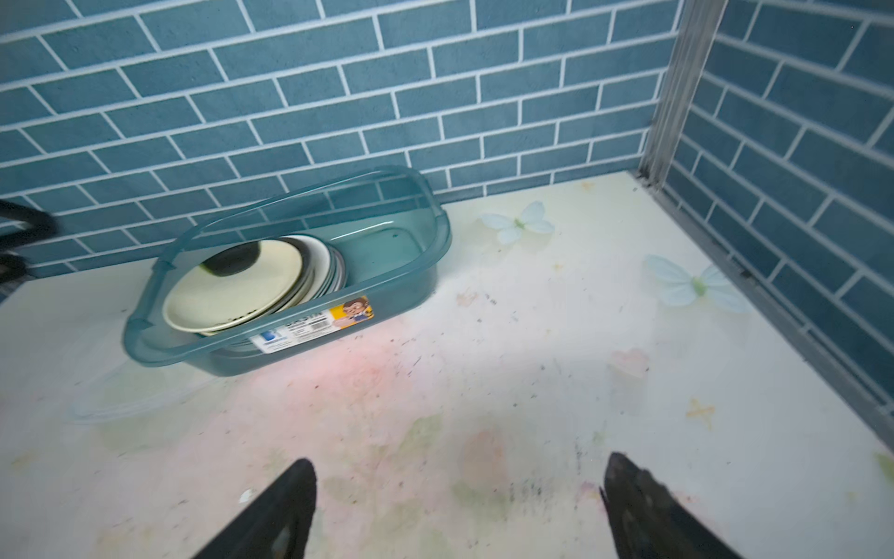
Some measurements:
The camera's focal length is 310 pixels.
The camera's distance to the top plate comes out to 405 mm.
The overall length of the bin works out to 369 mm.
